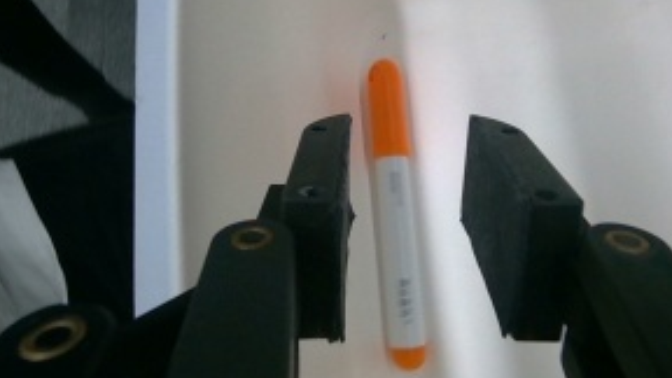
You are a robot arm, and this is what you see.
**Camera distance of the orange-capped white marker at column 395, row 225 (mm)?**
about 218 millimeters

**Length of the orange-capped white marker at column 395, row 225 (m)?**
about 0.136 meters

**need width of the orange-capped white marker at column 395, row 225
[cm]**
about 1.9 centimeters

